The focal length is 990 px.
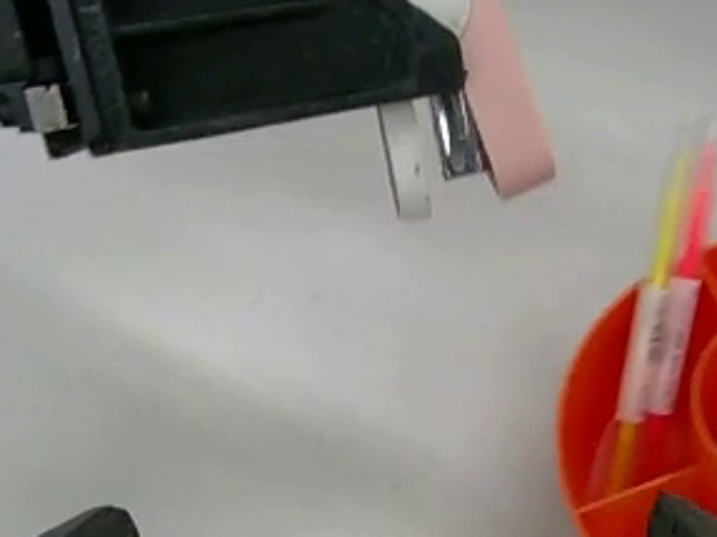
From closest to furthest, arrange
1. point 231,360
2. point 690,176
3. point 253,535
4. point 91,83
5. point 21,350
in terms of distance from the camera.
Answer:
point 91,83, point 690,176, point 253,535, point 231,360, point 21,350

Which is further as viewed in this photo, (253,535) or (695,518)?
(253,535)

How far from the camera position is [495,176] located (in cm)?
24.7

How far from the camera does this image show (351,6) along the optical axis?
0.771 feet

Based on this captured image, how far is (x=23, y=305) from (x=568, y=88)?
12.37 inches

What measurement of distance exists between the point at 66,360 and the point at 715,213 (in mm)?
332

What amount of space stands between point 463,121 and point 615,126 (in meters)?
0.28

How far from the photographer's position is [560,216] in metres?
0.48

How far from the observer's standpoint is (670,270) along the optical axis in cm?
32.9

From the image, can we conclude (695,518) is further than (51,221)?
No

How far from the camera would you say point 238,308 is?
50.6cm

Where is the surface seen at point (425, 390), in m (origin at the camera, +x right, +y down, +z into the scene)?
(0.031, 0.056, 0.448)

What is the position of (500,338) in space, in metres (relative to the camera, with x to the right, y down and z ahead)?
(0.066, 0.032, 0.452)

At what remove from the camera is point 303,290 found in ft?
1.64

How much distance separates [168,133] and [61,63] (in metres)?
0.03

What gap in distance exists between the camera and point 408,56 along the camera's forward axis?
23.9 cm

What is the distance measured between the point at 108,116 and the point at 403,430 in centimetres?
25.4

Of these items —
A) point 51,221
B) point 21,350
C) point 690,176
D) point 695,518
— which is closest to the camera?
point 695,518

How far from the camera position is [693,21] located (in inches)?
20.74

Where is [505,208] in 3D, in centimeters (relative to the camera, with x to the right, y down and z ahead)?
(7.3, -2.9, 49.2)

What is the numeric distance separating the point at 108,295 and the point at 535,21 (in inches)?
10.87

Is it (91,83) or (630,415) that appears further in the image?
(630,415)

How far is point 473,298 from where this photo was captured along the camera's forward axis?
1.536ft
